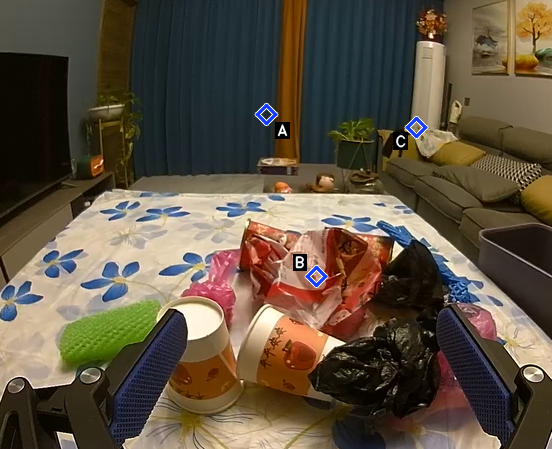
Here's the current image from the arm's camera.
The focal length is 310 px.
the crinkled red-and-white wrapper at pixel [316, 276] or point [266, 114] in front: The crinkled red-and-white wrapper at pixel [316, 276]
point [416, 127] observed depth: 3119 mm
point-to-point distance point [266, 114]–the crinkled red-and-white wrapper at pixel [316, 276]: 3191 mm
